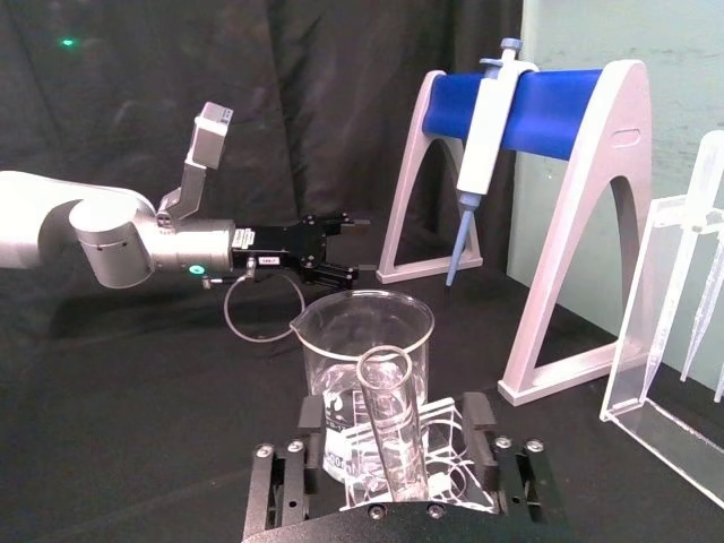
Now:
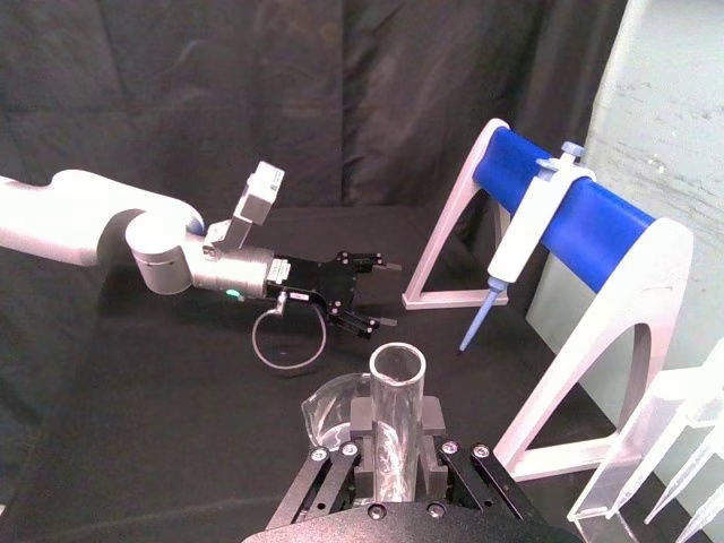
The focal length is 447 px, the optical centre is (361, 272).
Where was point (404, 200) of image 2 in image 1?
[359, 204]
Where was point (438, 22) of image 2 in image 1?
[360, 25]
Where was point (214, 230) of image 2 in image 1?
[167, 199]
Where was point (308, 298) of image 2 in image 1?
[278, 261]
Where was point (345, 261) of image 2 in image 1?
[311, 223]
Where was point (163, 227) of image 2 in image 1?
[111, 207]
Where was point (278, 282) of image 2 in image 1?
[244, 247]
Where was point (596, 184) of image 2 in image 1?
[541, 72]
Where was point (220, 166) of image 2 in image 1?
hidden
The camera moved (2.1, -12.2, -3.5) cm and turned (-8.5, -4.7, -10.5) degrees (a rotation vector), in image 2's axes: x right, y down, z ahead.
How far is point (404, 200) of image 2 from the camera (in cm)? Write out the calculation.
Same point in image 1: (359, 204)
Lens distortion: small
With the camera's turn undone = (359, 204) rotated by (8.5, 4.7, 10.5) degrees = (415, 138)
Parallax in y = 138 - 200 = -62 px
Pixels from centre = 138 - 272 = -134 px
Depth = (focal length · move down - pixels from centre · move ahead) / parallax = (447 · (-12.2) - (-134) · (-3.5)) / (-62) = (-5453.4 - 469) / (-62) = -5922.4 / (-62) = 95.5 cm
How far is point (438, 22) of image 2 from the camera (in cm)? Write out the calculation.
Same point in image 1: (360, 25)
Lens distortion: small
With the camera's turn undone = (360, 25) rotated by (8.5, 4.7, 10.5) degrees = (455, -64)
Parallax in y = -64 - 22 = -86 px
Pixels from centre = -64 - 272 = -336 px
Depth = (focal length · move down - pixels from centre · move ahead) / parallax = (447 · (-12.2) - (-336) · (-3.5)) / (-86) = (-5453.4 - 1176) / (-86) = -6629.4 / (-86) = 77.1 cm
